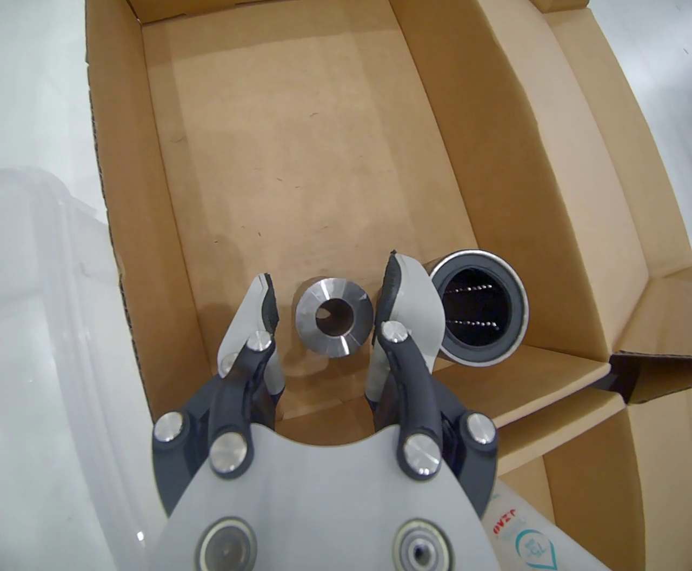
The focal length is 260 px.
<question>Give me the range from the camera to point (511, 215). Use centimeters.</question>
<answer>~15.7 centimeters</answer>
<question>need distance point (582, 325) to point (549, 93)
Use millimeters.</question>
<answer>~143 millimeters</answer>
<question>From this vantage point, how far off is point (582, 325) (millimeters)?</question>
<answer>~130 millimeters</answer>
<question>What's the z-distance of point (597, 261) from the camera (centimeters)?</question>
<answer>~12.9 centimeters</answer>
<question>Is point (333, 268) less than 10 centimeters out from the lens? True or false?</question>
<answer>false</answer>
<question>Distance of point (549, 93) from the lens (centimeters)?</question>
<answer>~14.9 centimeters</answer>
